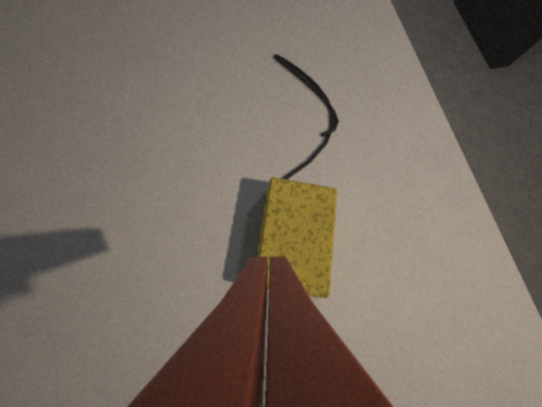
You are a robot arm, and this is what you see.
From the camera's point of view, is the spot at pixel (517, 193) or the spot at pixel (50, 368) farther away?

spot at pixel (517, 193)

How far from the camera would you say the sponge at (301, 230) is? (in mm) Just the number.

228

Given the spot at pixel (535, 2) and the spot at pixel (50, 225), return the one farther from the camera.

spot at pixel (535, 2)

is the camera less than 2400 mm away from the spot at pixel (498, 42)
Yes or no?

yes

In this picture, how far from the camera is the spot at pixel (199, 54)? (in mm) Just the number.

303

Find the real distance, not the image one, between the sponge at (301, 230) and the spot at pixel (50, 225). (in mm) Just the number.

208

